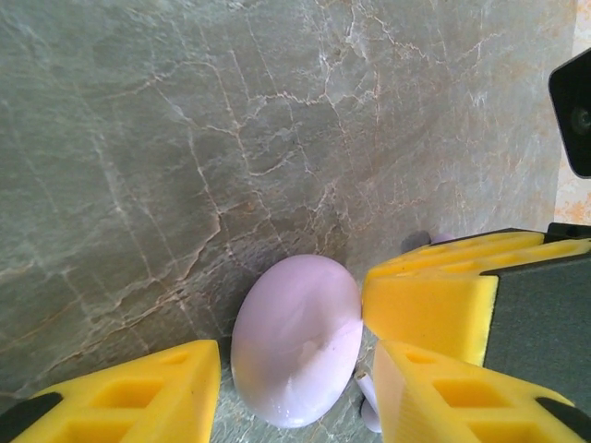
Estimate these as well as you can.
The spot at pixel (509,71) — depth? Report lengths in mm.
Roughly 272 mm from the viewpoint.

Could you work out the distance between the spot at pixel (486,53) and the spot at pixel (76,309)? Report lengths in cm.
Best guess: 26.4 cm.

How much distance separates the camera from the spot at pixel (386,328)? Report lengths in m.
0.110 m or so.

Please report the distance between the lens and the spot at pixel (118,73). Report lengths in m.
Maybe 0.074 m.

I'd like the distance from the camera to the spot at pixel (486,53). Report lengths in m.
Its depth is about 0.232 m.

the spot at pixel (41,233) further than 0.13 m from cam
no

